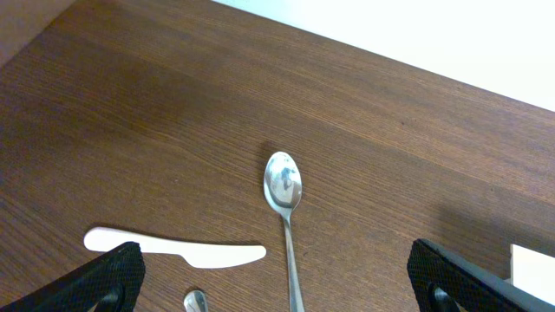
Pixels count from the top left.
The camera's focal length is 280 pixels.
Operator: Suppose the white plastic knife at <173, 247> leans over sideways onto the large spoon at <284, 187>. Which side of the white plastic knife at <173, 247> should be propped, right or left, camera's view?
a. left b. right
Robot: b
Operator: Which side of the large spoon at <284, 187> is the white plastic knife at <173, 247> not on, left or right?
a. right b. left
Robot: a
Operator: If detections are sorted by top-left-origin y in descending order, which comes first, the large spoon at <284, 187> or the white plastic knife at <173, 247>?
a. the large spoon b. the white plastic knife
Robot: b
Operator: Sorting by position in the frame with the lowest in the image listed first, which of the large spoon at <284, 187> or the white plastic knife at <173, 247> comes first?
a. the large spoon b. the white plastic knife
Robot: b
